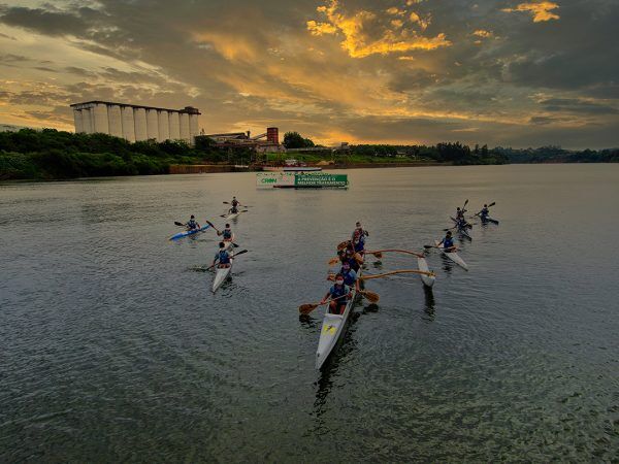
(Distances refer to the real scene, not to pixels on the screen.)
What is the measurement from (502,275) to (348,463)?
23702mm

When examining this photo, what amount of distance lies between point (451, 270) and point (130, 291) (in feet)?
82.1

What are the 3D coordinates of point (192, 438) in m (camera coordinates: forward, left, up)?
(13.34, 3.98, -7.03)

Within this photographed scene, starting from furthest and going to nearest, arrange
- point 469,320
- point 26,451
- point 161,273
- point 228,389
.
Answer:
point 161,273, point 469,320, point 228,389, point 26,451

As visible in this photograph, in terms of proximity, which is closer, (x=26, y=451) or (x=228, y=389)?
(x=26, y=451)

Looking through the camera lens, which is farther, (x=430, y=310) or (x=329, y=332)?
(x=430, y=310)

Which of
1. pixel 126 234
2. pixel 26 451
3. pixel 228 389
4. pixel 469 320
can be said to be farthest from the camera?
pixel 126 234

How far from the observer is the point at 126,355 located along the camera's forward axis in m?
18.9

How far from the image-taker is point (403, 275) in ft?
103

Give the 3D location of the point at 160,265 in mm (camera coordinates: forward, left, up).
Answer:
(34844, 13234, -2977)

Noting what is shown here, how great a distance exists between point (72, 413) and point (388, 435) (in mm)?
11607

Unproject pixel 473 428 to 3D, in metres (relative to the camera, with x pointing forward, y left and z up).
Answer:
(13.75, -5.73, -6.89)

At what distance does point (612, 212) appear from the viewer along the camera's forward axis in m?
64.5

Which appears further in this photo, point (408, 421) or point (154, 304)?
point (154, 304)

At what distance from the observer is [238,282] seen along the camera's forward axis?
29.9m

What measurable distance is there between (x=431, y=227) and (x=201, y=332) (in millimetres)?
39642

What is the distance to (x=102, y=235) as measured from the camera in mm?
48688

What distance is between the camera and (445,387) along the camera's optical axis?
16141 millimetres

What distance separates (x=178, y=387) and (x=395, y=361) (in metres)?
9.57

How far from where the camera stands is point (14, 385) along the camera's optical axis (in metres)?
16.3

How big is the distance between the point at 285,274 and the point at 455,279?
1328 cm

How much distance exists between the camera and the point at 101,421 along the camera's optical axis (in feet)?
46.9

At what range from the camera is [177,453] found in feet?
41.9
